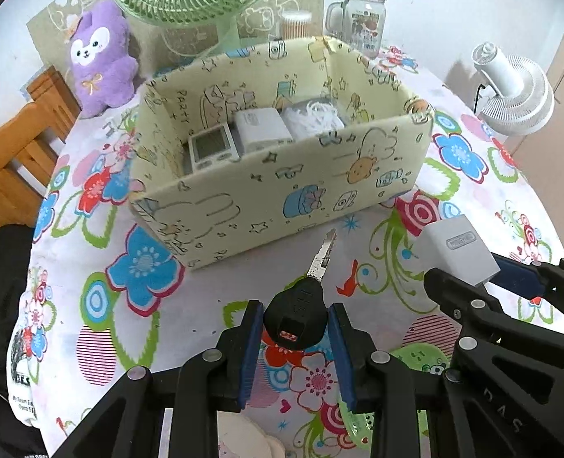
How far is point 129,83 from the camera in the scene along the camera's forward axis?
337 mm

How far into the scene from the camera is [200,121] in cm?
23.3

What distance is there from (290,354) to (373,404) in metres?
0.116

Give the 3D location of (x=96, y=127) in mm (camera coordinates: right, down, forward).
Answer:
(-328, -183, 329)

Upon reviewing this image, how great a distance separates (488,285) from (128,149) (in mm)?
441

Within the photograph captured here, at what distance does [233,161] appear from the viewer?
4.64 inches

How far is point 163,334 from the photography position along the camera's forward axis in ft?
0.569

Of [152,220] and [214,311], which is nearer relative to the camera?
[152,220]

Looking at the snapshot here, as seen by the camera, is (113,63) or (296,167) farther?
(113,63)

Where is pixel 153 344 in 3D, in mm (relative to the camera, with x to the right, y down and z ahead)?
(-106, 91, 170)

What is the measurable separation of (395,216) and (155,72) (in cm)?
52.2

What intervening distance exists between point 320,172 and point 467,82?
90.5cm

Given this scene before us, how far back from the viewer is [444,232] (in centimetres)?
12.5

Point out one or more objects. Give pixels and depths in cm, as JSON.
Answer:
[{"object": "white adapter", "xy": [264, 129], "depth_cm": 22.4}, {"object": "black-headed key", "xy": [299, 309], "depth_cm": 11.6}, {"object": "white card", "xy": [246, 445], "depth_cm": 12.5}, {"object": "yellow cartoon-print box", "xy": [290, 186], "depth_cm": 14.5}]

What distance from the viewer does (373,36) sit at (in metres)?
0.323

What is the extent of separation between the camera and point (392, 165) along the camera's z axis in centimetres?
16.1

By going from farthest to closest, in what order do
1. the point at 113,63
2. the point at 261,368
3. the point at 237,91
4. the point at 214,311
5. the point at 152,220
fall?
the point at 113,63 > the point at 237,91 > the point at 214,311 > the point at 261,368 > the point at 152,220

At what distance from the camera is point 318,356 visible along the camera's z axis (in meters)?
0.163
